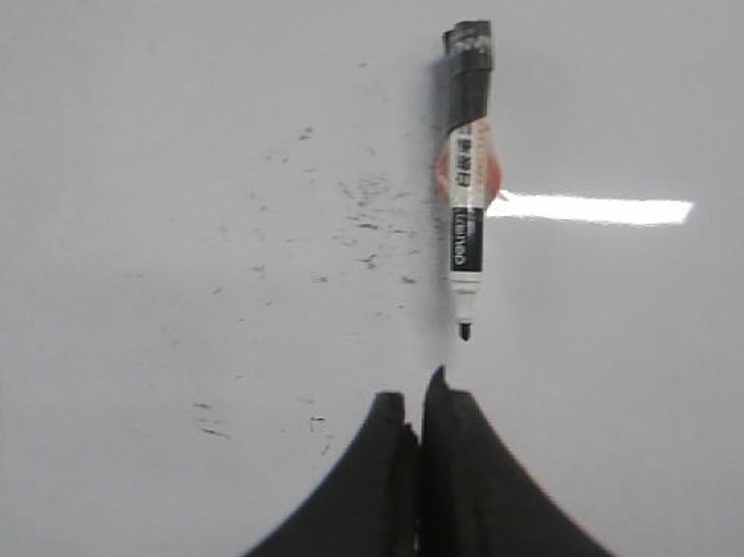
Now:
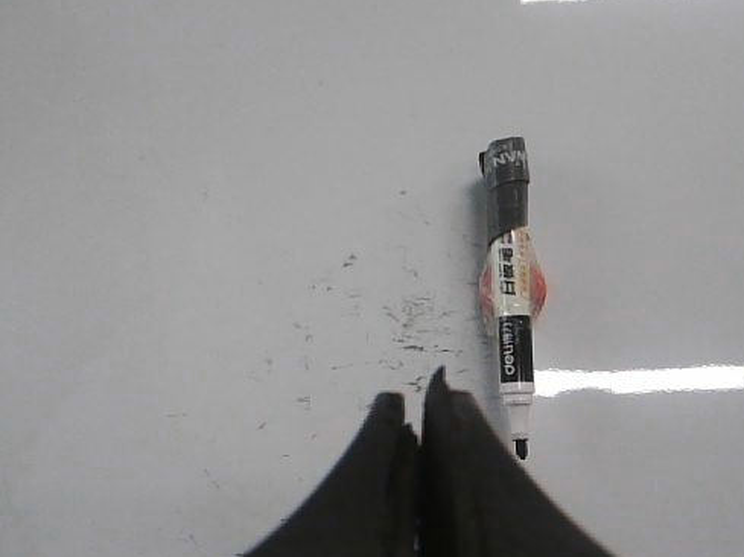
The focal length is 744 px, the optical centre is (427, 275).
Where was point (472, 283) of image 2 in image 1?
[428, 166]
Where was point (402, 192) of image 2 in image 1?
[363, 65]
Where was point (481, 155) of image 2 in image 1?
[446, 35]
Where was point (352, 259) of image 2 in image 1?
[309, 132]
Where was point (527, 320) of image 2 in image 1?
[480, 212]
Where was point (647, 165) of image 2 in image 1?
[613, 55]
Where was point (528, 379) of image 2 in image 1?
[477, 269]
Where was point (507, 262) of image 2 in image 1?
[465, 154]
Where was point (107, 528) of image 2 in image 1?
[69, 378]
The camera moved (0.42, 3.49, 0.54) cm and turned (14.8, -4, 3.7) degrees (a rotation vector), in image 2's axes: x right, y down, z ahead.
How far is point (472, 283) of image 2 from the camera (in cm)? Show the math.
Match in image 1: (428, 166)
Lens distortion: small
Without the rotation = (428, 166) rotated by (-14.8, 4, -3.7) degrees = (479, 358)
Shift in y = 358 - 283 = 75 px
Pixels from centre = 358 - 275 = 83 px
Depth = (focal length × move down - pixels from centre × move ahead) / shift = (744 × 3.49 - 83 × 0.54) / 75 = (2596.56 - 44.82) / 75 = 2551.74 / 75 = 34.0 cm
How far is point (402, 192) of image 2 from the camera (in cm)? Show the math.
Match in image 1: (363, 65)
Lens distortion: small
Without the rotation = (363, 65) rotated by (-14.8, 4, -3.7) degrees = (410, 266)
Shift in y = 266 - 192 = 74 px
Pixels from centre = 266 - 275 = -9 px
Depth = (focal length × move down - pixels from centre × move ahead) / shift = (744 × 3.49 - (-9) × 0.54) / 74 = (2596.56 - (-4.86)) / 74 = 2601.42 / 74 = 35.2 cm
